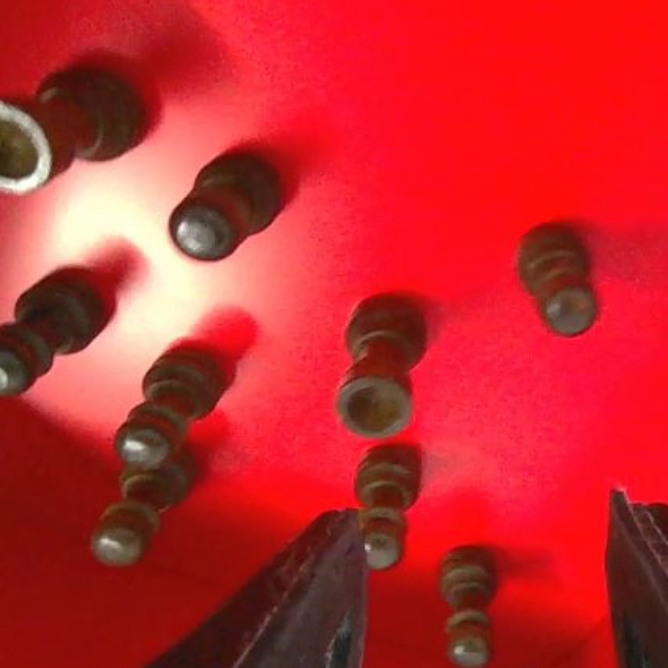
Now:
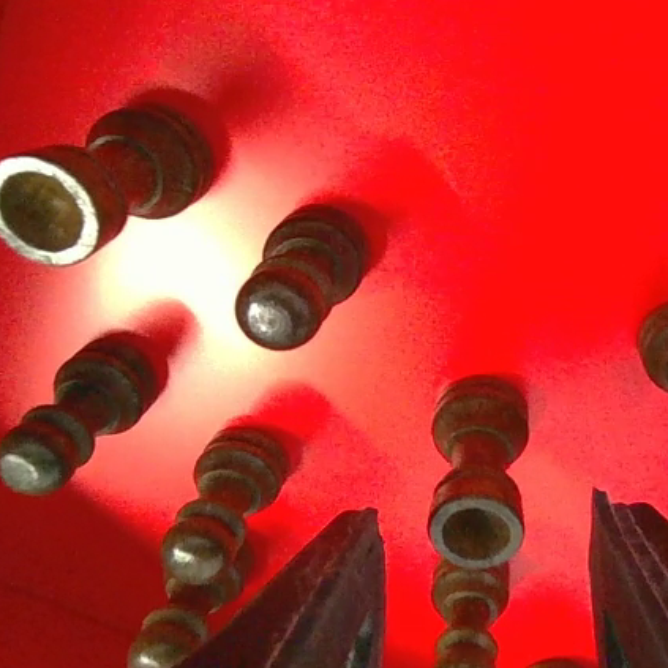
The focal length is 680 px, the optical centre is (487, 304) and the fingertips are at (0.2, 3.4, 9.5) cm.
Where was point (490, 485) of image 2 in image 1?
[384, 369]
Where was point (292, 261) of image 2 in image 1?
[217, 190]
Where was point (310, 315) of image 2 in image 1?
[232, 233]
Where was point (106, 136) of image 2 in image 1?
[54, 89]
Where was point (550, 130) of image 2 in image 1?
[433, 87]
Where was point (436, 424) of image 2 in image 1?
[348, 332]
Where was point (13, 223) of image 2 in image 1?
out of view
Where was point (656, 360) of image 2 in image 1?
[525, 271]
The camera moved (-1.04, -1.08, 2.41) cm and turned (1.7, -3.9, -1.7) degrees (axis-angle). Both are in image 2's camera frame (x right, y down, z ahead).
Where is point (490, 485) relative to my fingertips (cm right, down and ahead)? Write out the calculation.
Match in image 1: (384, 369)
Lens distortion: small
With the camera's turn undone = (384, 369) rotated by (-1.7, 3.9, 1.7) degrees = (429, 386)
Shift in y = 386 - 485 = -99 px
Pixels from centre = 386 - 304 = 82 px
Depth = (focal length * move down - pixels from centre * move ahead) / shift = (680 * (-1.08) - 82 * 2.41) / (-99) = (-734.4 - 197.62) / (-99) = -932.02 / (-99) = 9.4 cm
Right of the camera = (x - centre x) * depth / focal length = (490 - 487) * 9.4 / 680 = 0.0 cm
Down from the camera = (y - centre y) * depth / focal length = (485 - 304) * 9.4 / 680 = 2.5 cm
Offset = (right, down, depth) - fingertips = (0.0, 2.5, 9.4) - (0.2, 3.4, 9.5) = (-0.2, -0.9, -0.1) cm
Between the fingers? yes
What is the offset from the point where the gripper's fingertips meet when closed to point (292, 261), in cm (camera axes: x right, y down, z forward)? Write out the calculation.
Match in image 1: (217, 190)
Lens distortion: small
With the camera's turn undone = (217, 190) rotated by (-1.7, 3.9, 1.7) degrees = (273, 206)
Shift in y = 206 - 261 = -55 px
Pixels from centre = 206 - 304 = -98 px
Depth = (focal length * move down - pixels from centre * move ahead) / shift = (680 * (-1.08) - (-98) * 2.41) / (-55) = (-734.4 - (-236.18)) / (-55) = -498.22 / (-55) = 9.1 cm
Right of the camera = (x - centre x) * depth / focal length = (292 - 487) * 9.1 / 680 = -2.6 cm
Down from the camera = (y - centre y) * depth / focal length = (261 - 304) * 9.1 / 680 = -0.6 cm
Offset = (right, down, depth) - fingertips = (-2.6, -0.6, 9.1) - (0.2, 3.4, 9.5) = (-2.8, -4.0, -0.4) cm
Between the fingers? no
